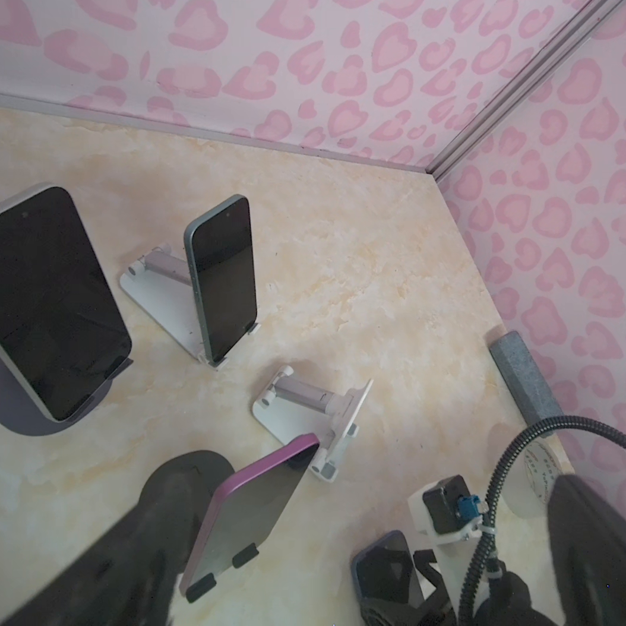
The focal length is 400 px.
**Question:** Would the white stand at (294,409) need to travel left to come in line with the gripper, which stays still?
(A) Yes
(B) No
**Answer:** B

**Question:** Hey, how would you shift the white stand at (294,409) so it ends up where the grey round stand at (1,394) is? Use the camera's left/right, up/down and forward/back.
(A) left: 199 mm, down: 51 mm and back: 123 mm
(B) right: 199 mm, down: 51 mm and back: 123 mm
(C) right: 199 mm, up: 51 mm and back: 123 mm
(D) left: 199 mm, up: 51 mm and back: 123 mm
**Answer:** D

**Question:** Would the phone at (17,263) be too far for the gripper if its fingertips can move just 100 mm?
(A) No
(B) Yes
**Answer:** B

